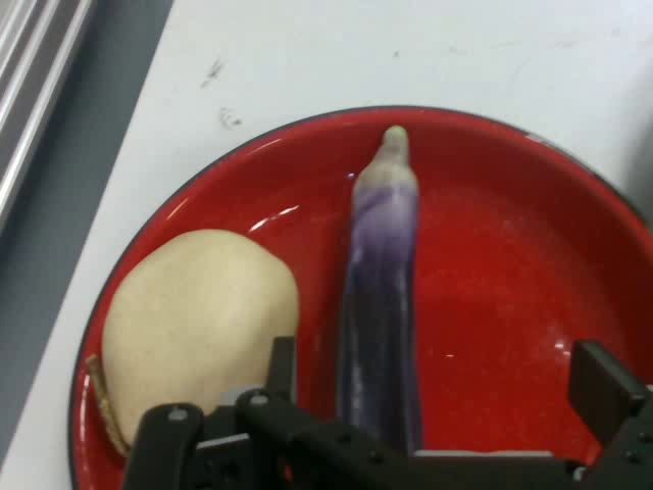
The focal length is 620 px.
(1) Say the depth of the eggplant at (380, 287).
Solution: 9.7in
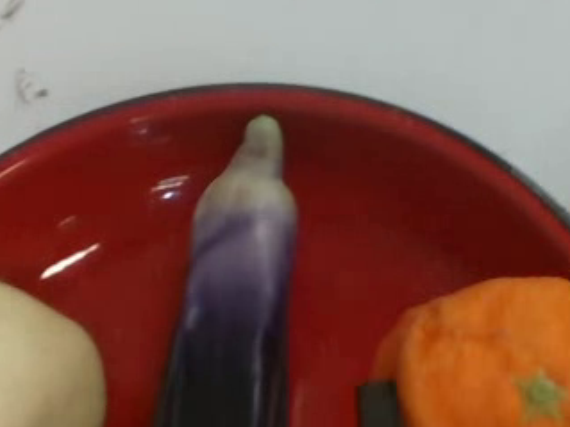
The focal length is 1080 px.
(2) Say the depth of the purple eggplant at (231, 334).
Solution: 11.3in
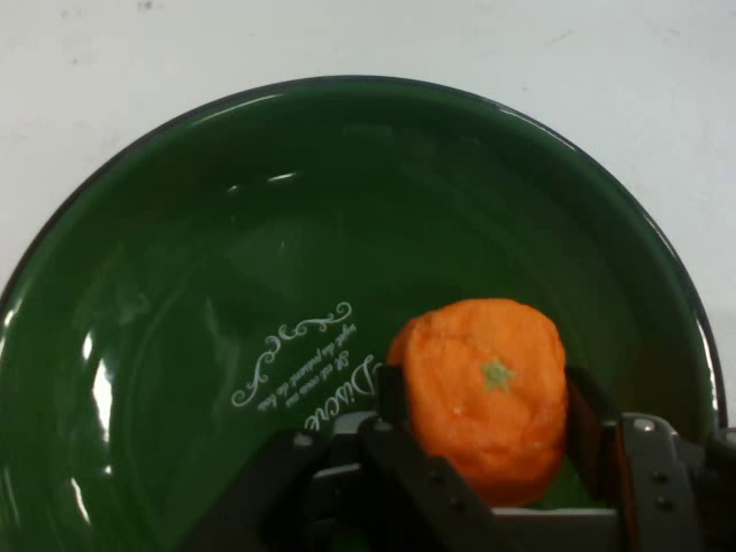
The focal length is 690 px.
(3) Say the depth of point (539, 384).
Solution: 6.6in
